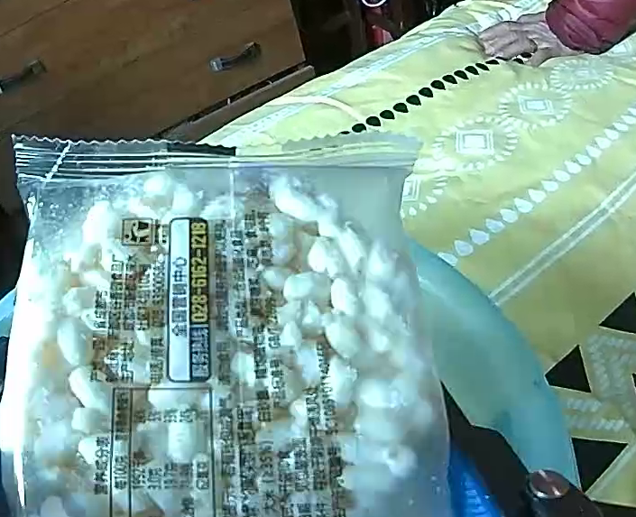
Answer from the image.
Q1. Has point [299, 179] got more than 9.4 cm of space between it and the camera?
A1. yes

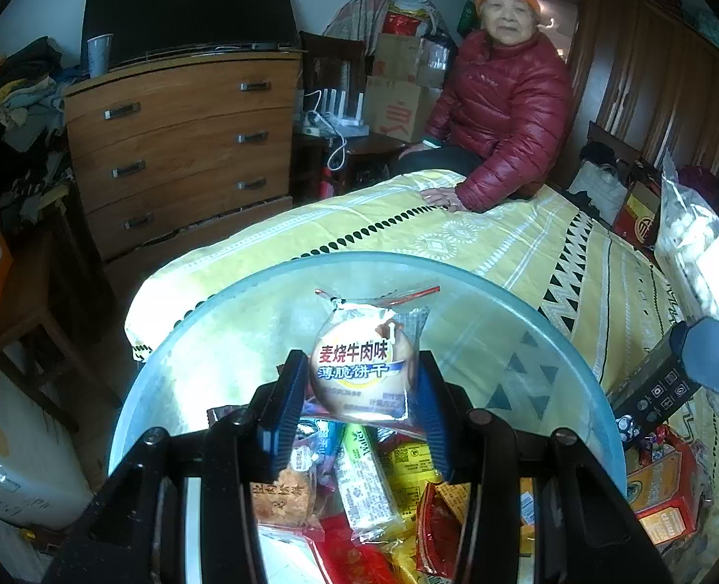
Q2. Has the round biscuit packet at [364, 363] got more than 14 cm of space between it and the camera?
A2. no

